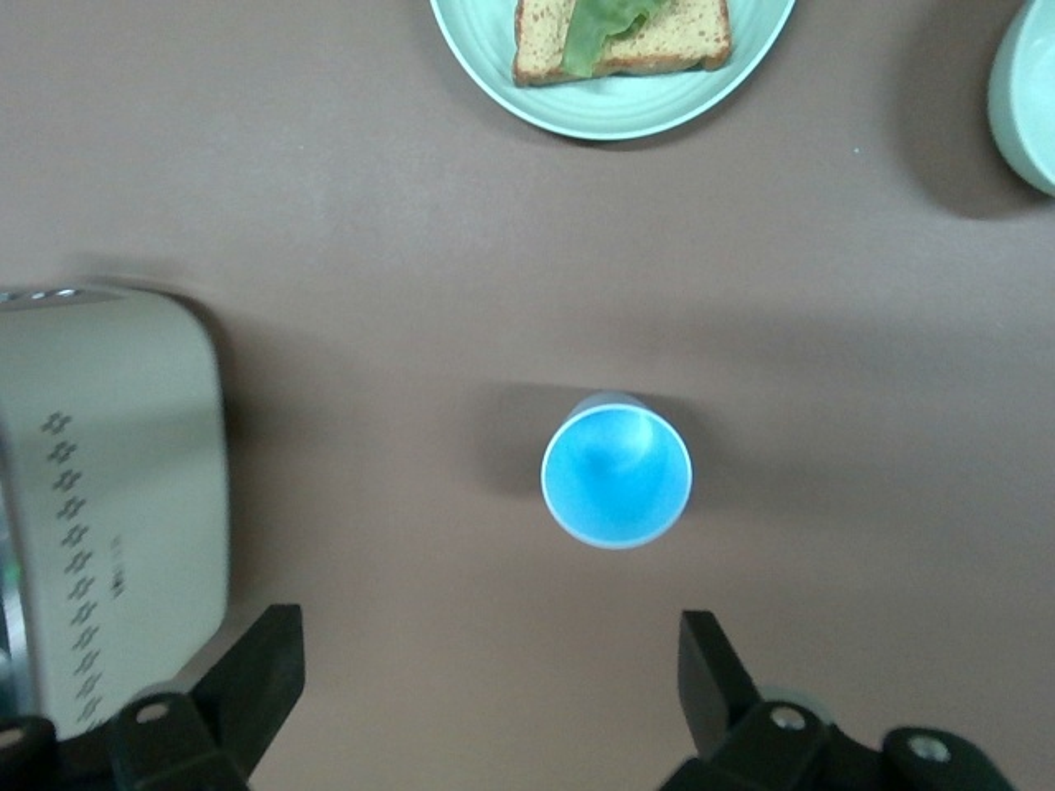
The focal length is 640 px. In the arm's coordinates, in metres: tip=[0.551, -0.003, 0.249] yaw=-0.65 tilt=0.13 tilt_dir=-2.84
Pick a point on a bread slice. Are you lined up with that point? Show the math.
Bread slice: at (686, 33)
Going straight down, the gripper lands at: (546, 424)
Error right in the picture: about 0.078 m
Error up in the picture: about 0.218 m
Picture right, in the arm's axes = (cos(yaw), sin(yaw)) = (cos(-0.65), sin(-0.65)) = (0.796, -0.605)
Picture up, in the arm's axes = (-sin(yaw), cos(yaw)) = (0.605, 0.796)
Move = error right * picture right + error up * picture up = 0.078 * (0.796, -0.605) + 0.218 * (0.605, 0.796) = (0.194, 0.126) m
Goal = tip + move = (0.551, -0.003) + (0.194, 0.126) = (0.745, 0.123) m
Length of the move = sqrt(0.194^2 + 0.126^2) = 0.231 m
Lined up (within 0.02 m)? 0.231 >= 0.02, so no
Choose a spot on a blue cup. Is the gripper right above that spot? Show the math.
Blue cup: at (617, 465)
Going straight down, the gripper lands at: (546, 424)
Error right in the picture: about 0.046 m
Error up in the picture: about -0.026 m
Picture right, in the arm's axes = (cos(yaw), sin(yaw)) = (cos(-0.65), sin(-0.65)) = (0.796, -0.605)
Picture up, in the arm's axes = (-sin(yaw), cos(yaw)) = (0.605, 0.796)
Move = error right * picture right + error up * picture up = 0.046 * (0.796, -0.605) + (-0.026) * (0.605, 0.796) = (0.021, -0.049) m
Goal = tip + move = (0.551, -0.003) + (0.021, -0.049) = (0.572, -0.052) m
Length of the move = sqrt(0.021^2 + (-0.049)^2) = 0.053 m
Lined up (within 0.02 m)? 0.053 >= 0.02, so no
